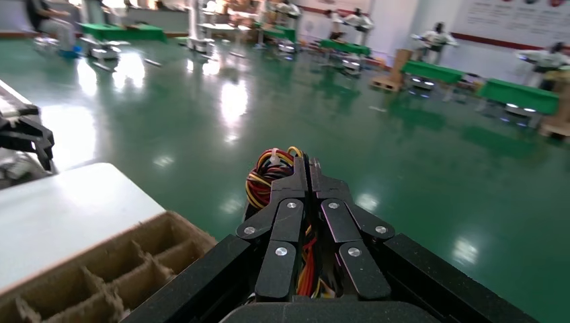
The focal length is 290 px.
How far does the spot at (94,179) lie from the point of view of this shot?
Around 117.1 centimetres.
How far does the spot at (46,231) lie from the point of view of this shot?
Around 91.3 centimetres.
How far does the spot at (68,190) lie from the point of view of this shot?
Around 109.7 centimetres.
